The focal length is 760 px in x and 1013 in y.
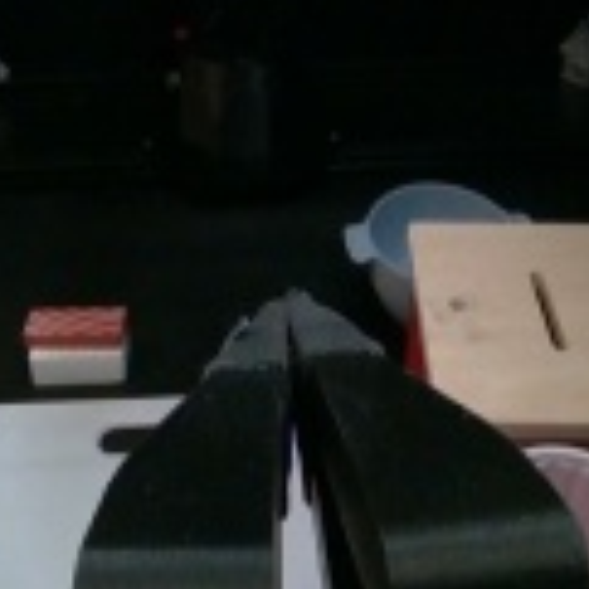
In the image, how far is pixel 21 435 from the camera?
537 mm

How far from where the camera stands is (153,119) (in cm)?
85.8

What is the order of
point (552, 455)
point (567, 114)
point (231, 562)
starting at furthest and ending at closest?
1. point (567, 114)
2. point (552, 455)
3. point (231, 562)

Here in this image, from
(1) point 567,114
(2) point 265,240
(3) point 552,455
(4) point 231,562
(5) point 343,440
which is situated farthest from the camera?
(1) point 567,114

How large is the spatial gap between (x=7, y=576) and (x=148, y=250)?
0.294 metres

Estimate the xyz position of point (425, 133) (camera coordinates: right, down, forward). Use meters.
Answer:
(0.145, -0.134, 0.851)

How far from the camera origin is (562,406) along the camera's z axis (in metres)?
0.422

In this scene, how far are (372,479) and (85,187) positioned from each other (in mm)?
733

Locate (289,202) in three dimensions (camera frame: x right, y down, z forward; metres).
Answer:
(-0.006, -0.070, 0.768)

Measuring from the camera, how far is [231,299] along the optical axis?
65.6 centimetres

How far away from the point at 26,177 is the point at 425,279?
461mm

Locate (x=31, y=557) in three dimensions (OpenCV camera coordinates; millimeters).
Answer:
(-163, 122, 468)

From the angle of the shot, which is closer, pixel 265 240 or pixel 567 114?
pixel 265 240

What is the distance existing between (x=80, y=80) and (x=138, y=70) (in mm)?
72

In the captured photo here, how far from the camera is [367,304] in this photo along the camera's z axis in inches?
25.96

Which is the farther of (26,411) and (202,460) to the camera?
(26,411)

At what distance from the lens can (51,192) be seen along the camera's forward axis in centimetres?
77.1

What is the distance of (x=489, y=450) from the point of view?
8.9cm

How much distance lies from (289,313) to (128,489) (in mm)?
53

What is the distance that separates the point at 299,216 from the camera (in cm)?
74.9

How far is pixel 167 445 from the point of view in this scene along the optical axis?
93 millimetres

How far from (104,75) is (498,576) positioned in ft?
2.982

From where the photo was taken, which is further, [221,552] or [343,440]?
[343,440]
